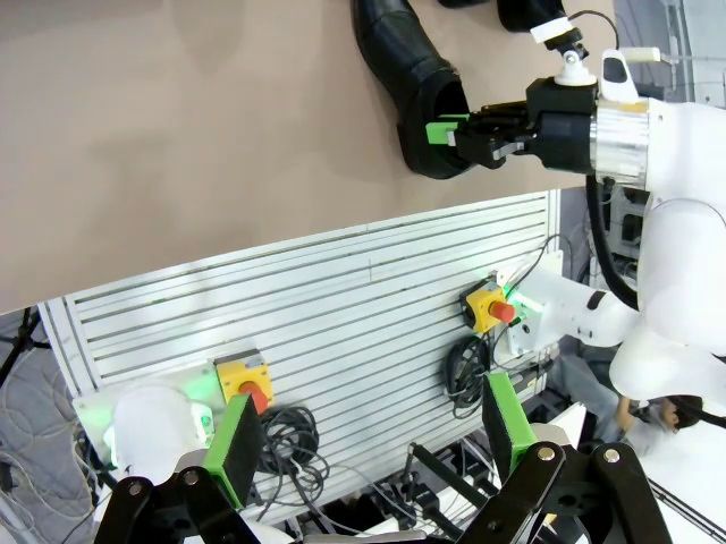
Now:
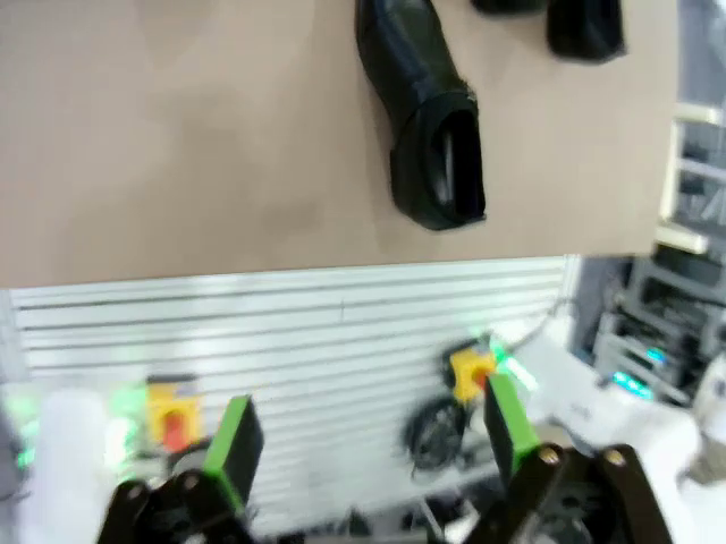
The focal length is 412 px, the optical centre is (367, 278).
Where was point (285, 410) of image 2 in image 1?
[336, 370]
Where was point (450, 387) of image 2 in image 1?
[471, 325]
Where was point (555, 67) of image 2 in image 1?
[509, 38]
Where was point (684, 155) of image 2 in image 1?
[640, 94]
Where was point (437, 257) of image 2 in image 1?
[446, 205]
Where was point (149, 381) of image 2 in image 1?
[215, 364]
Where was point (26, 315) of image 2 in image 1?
[92, 326]
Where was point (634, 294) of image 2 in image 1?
[616, 233]
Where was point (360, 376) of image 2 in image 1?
[394, 328]
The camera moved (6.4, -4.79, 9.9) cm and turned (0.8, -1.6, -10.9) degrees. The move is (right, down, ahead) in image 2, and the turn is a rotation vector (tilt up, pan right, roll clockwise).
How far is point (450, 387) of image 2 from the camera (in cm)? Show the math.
Same point in image 1: (471, 325)
Lens distortion: small
Corrected for the turn = (471, 325) rotated by (-0.8, 1.6, 10.9) degrees = (472, 351)
Disparity in y = 351 - 387 = -36 px
Pixels from centre = 351 - 278 = 73 px
Depth = (focal length * move down - pixels from centre * move ahead) / disparity = (412 * (-4.79) - 73 * 9.9) / (-36) = (-1973.48 - 722.7) / (-36) = -2696.18 / (-36) = 74.9 cm
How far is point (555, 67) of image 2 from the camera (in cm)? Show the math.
Same point in image 1: (509, 38)
Lens distortion: too large to triangulate
Depth: about 45.0 cm
